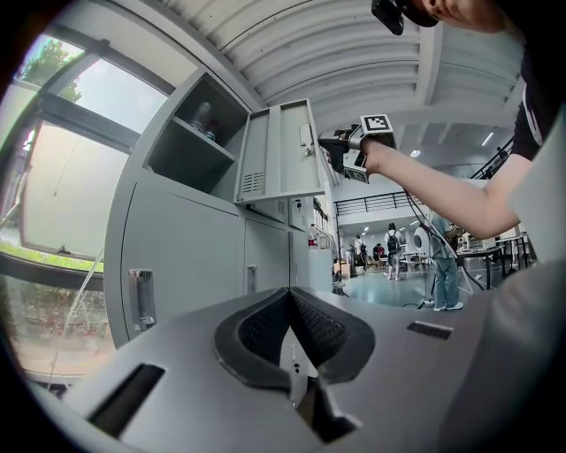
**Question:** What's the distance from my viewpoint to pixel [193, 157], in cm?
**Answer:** 40

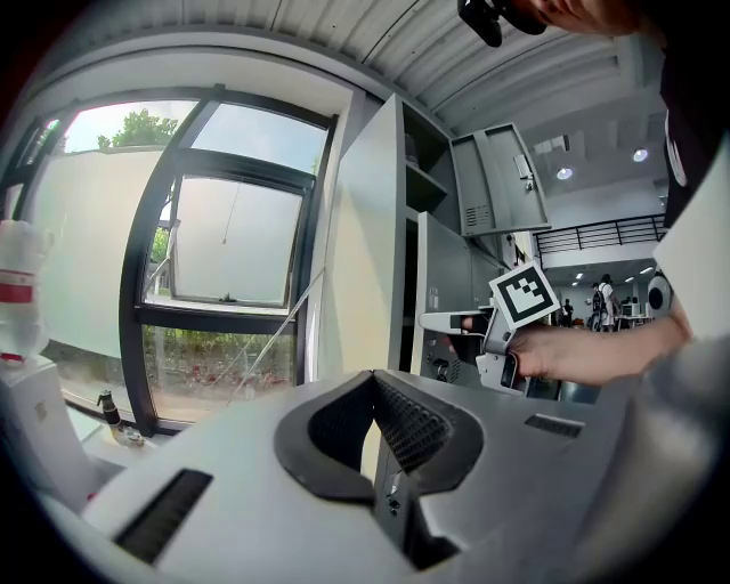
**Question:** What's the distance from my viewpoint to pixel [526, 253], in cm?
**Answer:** 409

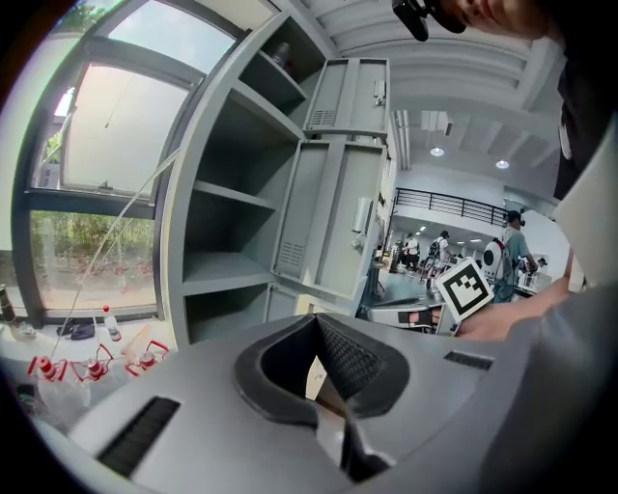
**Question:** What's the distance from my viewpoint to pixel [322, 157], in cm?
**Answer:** 39

